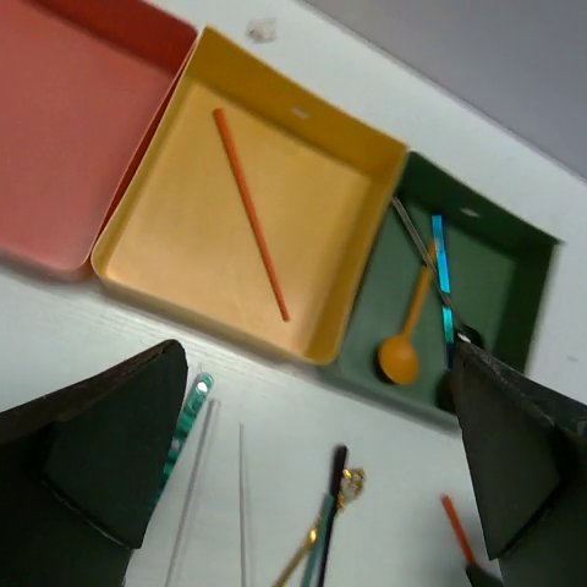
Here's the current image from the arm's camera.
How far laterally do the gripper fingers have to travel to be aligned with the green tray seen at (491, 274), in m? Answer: right 0.169 meters
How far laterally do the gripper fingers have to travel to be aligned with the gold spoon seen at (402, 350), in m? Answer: right 0.067 meters
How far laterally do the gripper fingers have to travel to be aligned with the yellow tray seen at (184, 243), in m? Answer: left 0.117 meters
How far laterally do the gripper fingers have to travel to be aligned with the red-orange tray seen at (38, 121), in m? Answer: left 0.218 meters
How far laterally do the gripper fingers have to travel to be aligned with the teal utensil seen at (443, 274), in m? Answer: right 0.112 meters
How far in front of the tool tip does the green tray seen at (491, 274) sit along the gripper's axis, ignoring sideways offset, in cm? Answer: 26.0 centimeters
